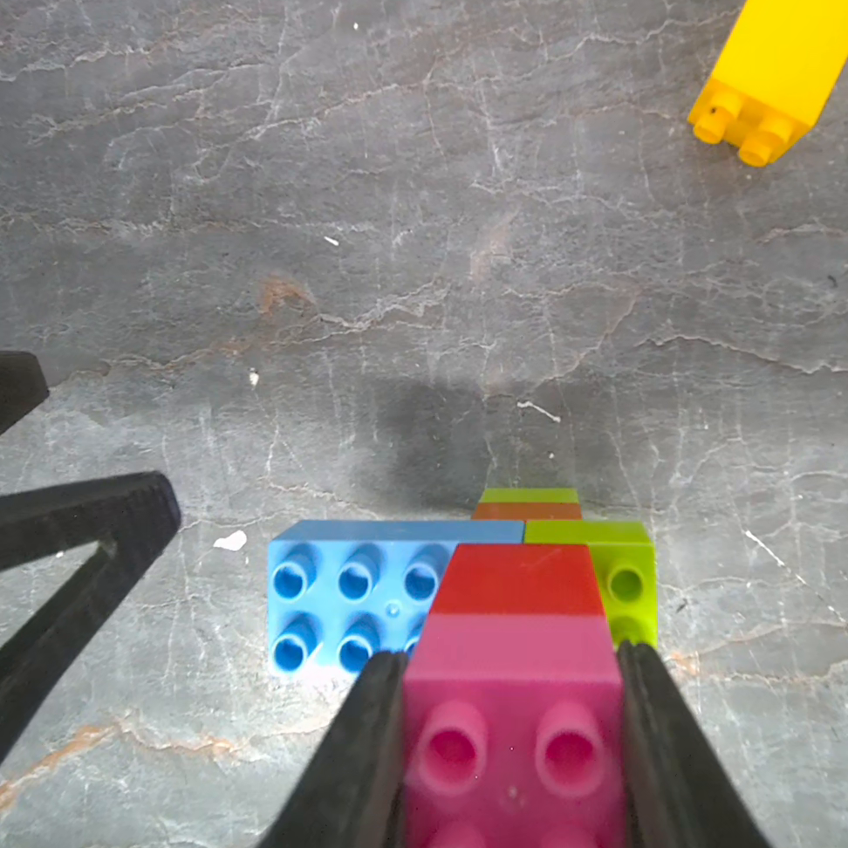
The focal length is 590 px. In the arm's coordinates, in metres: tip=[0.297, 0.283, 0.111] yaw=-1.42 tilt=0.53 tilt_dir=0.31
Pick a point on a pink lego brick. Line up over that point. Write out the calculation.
Pink lego brick: at (512, 682)
Going straight down, the gripper lands at: (513, 677)
Gap right in the picture ≈ 0.001 m
Gap up in the picture ≈ 0.006 m
Picture right, in the arm's axes = (cos(yaw), sin(yaw)) = (cos(-1.42), sin(-1.42)) = (0.150, -0.989)
Picture up, in the arm's axes = (-sin(yaw), cos(yaw)) = (0.989, 0.150)
Move = gap right * picture right + gap up * picture up = 0.001 * (0.150, -0.989) + 0.006 * (0.989, 0.150) = (0.006, 0.000) m
New position = tip + move = (0.297, 0.283) + (0.006, 0.000) = (0.303, 0.283) m
Length of the move = sqrt(0.006^2 + 0.000^2) = 0.006 m
Lined up already (within 0.02 m)? 0.006 < 0.02, so yes
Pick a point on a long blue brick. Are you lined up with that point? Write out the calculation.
Long blue brick: at (355, 577)
Going straight down, the gripper lands at: (513, 677)
Gap right in the picture ≈ -0.043 m
Gap up in the picture ≈ 0.001 m
Picture right, in the arm's axes = (cos(yaw), sin(yaw)) = (cos(-1.42), sin(-1.42)) = (0.150, -0.989)
Picture up, in the arm's axes = (-sin(yaw), cos(yaw)) = (0.989, 0.150)
Move = gap right * picture right + gap up * picture up = -0.043 * (0.150, -0.989) + 0.001 * (0.989, 0.150) = (-0.005, 0.043) m
New position = tip + move = (0.297, 0.283) + (-0.005, 0.043) = (0.292, 0.326) m
Length of the move = sqrt((-0.005)^2 + 0.043^2) = 0.043 m
Lined up (within 0.02 m)? 0.043 >= 0.02, so no
